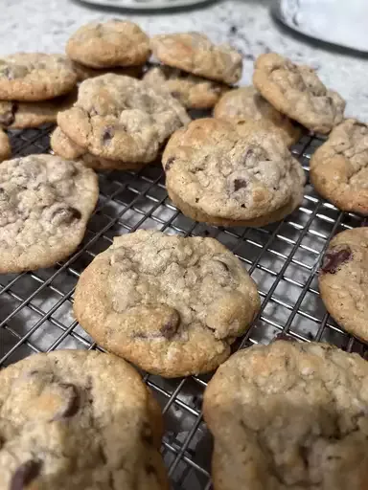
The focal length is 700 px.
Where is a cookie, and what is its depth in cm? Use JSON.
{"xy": [166, 302], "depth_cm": 27.2}
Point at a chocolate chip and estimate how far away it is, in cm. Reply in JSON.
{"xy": [70, 402], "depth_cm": 23.9}
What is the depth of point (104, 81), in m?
0.347
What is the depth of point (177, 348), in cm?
25.8
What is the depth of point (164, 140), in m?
0.336
